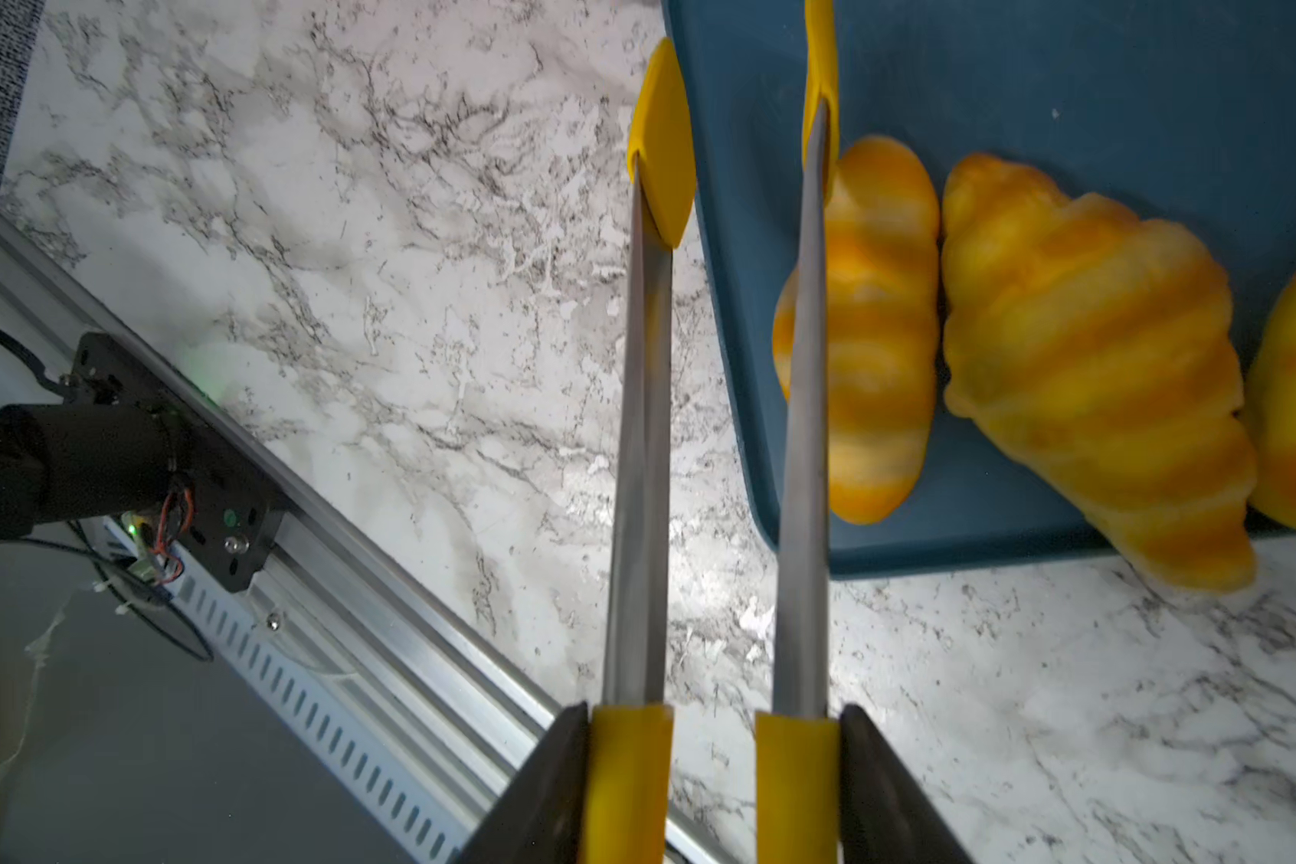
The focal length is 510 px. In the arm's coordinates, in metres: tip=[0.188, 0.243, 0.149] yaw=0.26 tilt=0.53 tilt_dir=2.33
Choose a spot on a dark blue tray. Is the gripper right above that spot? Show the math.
Dark blue tray: at (1249, 116)
Going straight down, the gripper lands at: (716, 739)
Error right in the picture ≈ 0.153 m
Error up in the picture ≈ 0.157 m
Picture right, in the arm's axes = (cos(yaw), sin(yaw)) = (cos(0.26), sin(0.26)) = (0.966, 0.257)
Picture up, in the arm's axes = (-sin(yaw), cos(yaw)) = (-0.257, 0.966)
Move = error right × picture right + error up × picture up = 0.153 × (0.966, 0.257) + 0.157 × (-0.257, 0.966) = (0.107, 0.191) m
New position = tip + move = (0.188, 0.243) + (0.107, 0.191) = (0.295, 0.434) m
Length of the move = √(0.107² + 0.191²) = 0.219 m
Lined up (within 0.02 m)? 0.219 ≥ 0.02, so no
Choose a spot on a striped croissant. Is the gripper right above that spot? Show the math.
Striped croissant: at (1096, 378)
Going straight down, the gripper lands at: (716, 739)
Error right in the picture ≈ 0.089 m
Error up in the picture ≈ 0.069 m
Picture right, in the arm's axes = (cos(yaw), sin(yaw)) = (cos(0.26), sin(0.26)) = (0.966, 0.257)
Picture up, in the arm's axes = (-sin(yaw), cos(yaw)) = (-0.257, 0.966)
Move = error right × picture right + error up × picture up = 0.089 × (0.966, 0.257) + 0.069 × (-0.257, 0.966) = (0.068, 0.090) m
New position = tip + move = (0.188, 0.243) + (0.068, 0.090) = (0.256, 0.333) m
Length of the move = √(0.068² + 0.090²) = 0.113 m
Lined up (within 0.02 m)? 0.113 ≥ 0.02, so no
